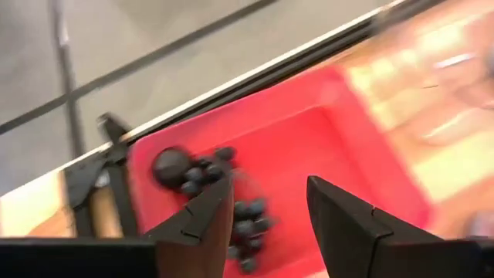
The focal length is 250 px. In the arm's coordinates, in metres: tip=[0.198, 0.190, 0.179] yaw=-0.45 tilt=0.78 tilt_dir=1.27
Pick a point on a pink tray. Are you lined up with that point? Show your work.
Pink tray: at (324, 147)
Going straight down, the gripper lands at: (283, 225)
Error right in the image ≈ 0.056 m
Error up in the image ≈ 0.094 m
Image right, in the arm's axes = (cos(yaw), sin(yaw)) = (cos(-0.45), sin(-0.45)) = (0.900, -0.435)
Image up, in the arm's axes = (-sin(yaw), cos(yaw)) = (0.435, 0.900)
Move = error right × image right + error up × image up = 0.056 × (0.900, -0.435) + 0.094 × (0.435, 0.900) = (0.091, 0.060) m
Target = tip + move = (0.198, 0.190) + (0.091, 0.060) = (0.289, 0.250) m
Length of the move = √(0.091² + 0.060²) = 0.109 m
Lined up (within 0.02 m)? 0.109 ≥ 0.02, so no
